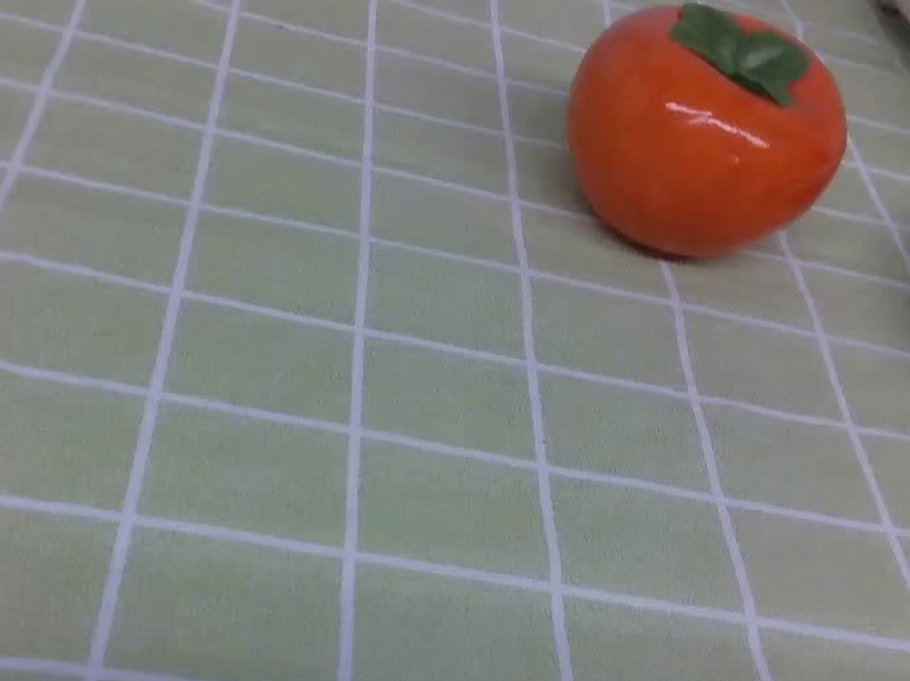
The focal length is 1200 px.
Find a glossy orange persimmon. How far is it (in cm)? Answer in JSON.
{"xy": [706, 134], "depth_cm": 33.0}
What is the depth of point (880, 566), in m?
0.295
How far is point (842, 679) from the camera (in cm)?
26.5
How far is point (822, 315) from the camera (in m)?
0.371
